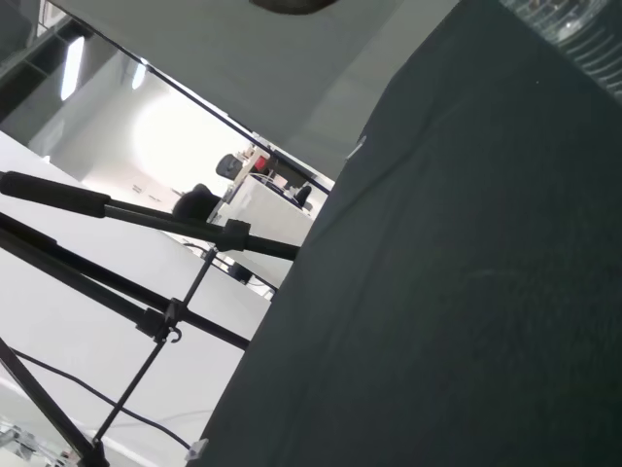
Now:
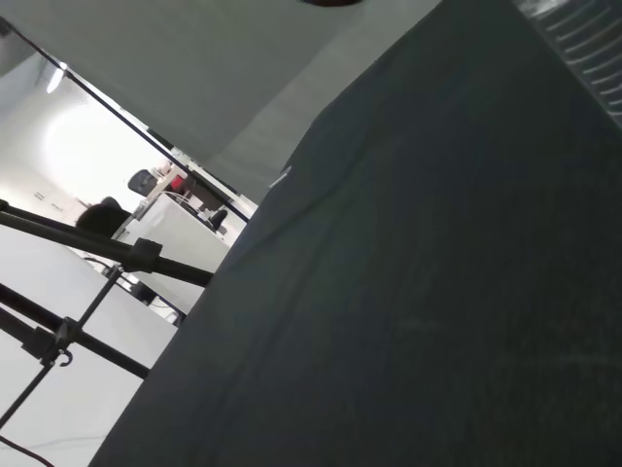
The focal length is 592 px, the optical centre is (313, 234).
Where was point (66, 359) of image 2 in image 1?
[176, 336]
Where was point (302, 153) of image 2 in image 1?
[376, 120]
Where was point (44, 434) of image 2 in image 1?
[162, 407]
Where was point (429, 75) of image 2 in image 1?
[498, 26]
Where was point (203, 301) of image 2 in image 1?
[293, 272]
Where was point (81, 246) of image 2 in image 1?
[175, 230]
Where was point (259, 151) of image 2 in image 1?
[335, 123]
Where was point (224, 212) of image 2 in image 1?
[308, 188]
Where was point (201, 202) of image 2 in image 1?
[285, 181]
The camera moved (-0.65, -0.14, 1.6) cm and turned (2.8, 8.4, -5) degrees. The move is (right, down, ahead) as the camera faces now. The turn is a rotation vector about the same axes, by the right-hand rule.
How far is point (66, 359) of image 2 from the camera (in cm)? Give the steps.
In image 1: (176, 336)
Lens distortion: small
With the camera's turn undone = (176, 336) rotated by (-2.8, -8.4, 5) degrees = (69, 355)
Parallax in y = 355 - 359 = -4 px, too small to triangulate
Depth ≈ 77.5 cm
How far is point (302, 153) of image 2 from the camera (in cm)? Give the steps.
In image 1: (376, 120)
Lens distortion: small
With the camera's turn undone = (376, 120) rotated by (-2.8, -8.4, 5) degrees = (297, 152)
Parallax in x = 297 - 302 = -5 px, too small to triangulate
Depth ≈ 74.7 cm
